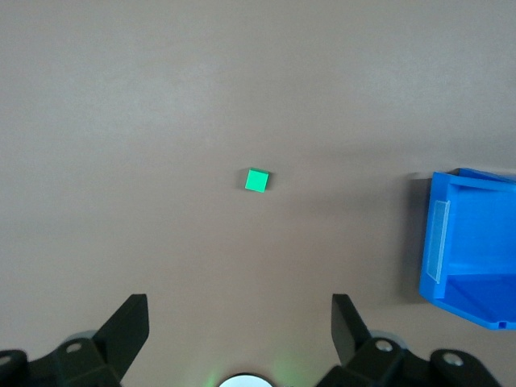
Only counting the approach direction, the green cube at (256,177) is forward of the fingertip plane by 16 inches.
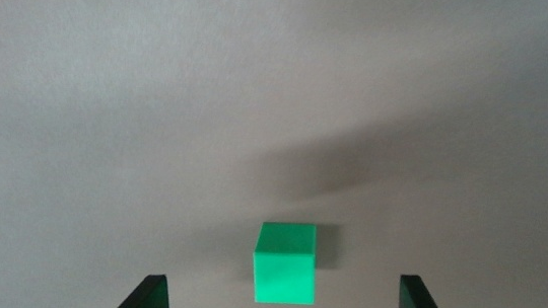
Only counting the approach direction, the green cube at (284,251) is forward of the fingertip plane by 2 inches.
